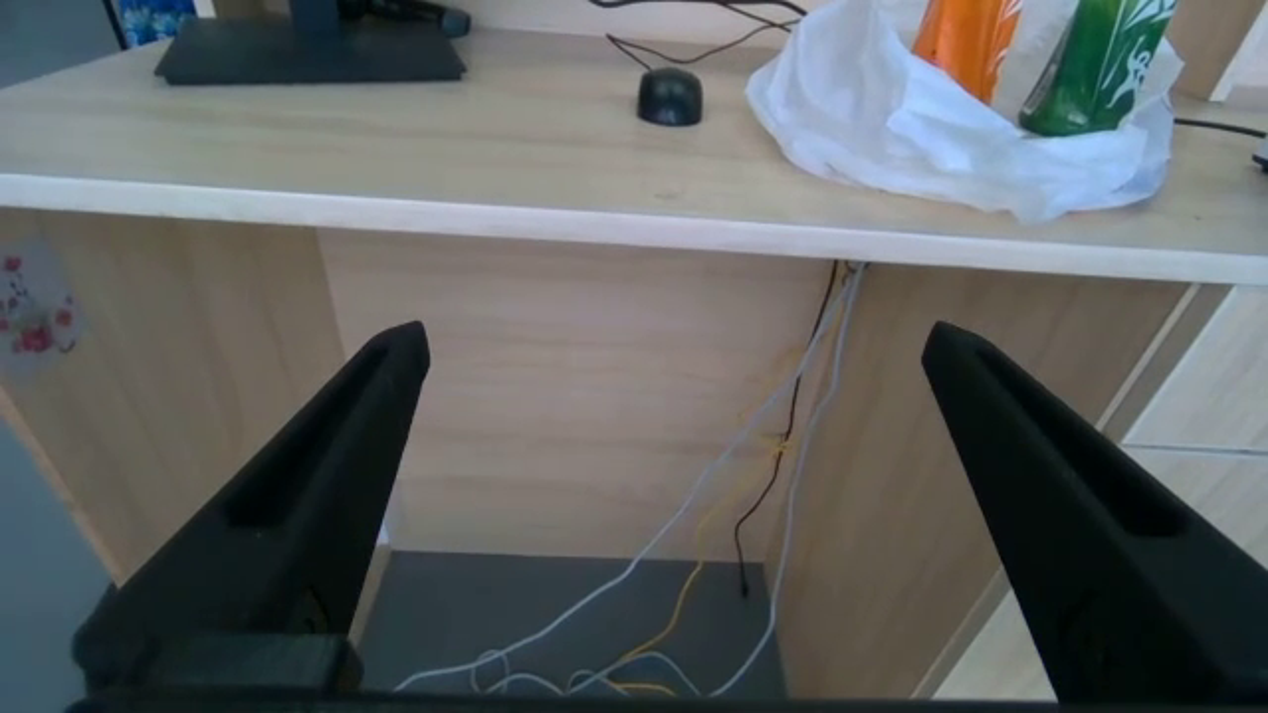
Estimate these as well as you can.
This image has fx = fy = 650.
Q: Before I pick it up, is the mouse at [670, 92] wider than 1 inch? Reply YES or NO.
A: YES
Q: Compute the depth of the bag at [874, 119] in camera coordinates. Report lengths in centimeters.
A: 36.9 centimeters
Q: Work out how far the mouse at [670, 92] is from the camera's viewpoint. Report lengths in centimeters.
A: 49.0 centimeters
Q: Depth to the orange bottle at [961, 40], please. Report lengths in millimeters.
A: 440 millimeters
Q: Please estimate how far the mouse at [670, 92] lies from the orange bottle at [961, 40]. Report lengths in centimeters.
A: 20.3 centimeters
